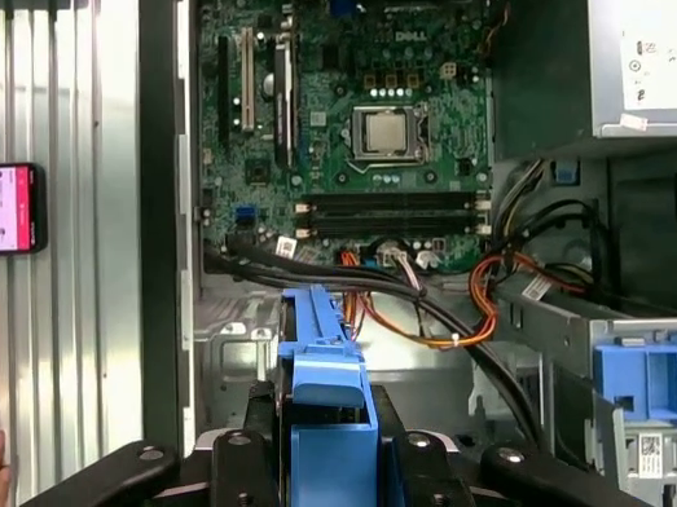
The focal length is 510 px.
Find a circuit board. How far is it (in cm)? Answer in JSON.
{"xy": [390, 83], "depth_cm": 42.9}
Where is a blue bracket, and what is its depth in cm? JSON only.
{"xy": [333, 454], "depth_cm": 12.0}
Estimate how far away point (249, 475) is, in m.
0.09
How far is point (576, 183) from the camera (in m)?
0.44
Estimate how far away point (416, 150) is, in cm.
43.1
